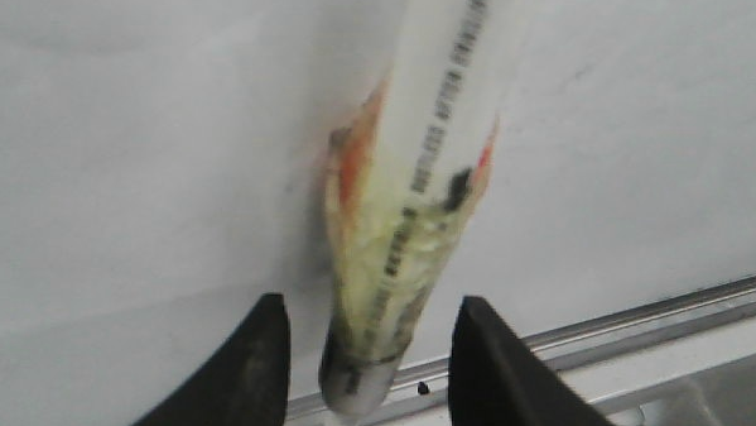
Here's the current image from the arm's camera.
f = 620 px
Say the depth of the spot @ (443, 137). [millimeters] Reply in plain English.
Maybe 76 mm.
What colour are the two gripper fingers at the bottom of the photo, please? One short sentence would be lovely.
The gripper fingers are black.
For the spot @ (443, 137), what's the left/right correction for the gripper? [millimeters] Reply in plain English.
9 mm to the right, roughly.
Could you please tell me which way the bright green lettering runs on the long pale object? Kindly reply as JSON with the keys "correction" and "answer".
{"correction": "The lettering is dark, not bright green.", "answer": "It runs along the length of the object."}
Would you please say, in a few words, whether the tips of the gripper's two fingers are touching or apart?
Apart, with a gap between them
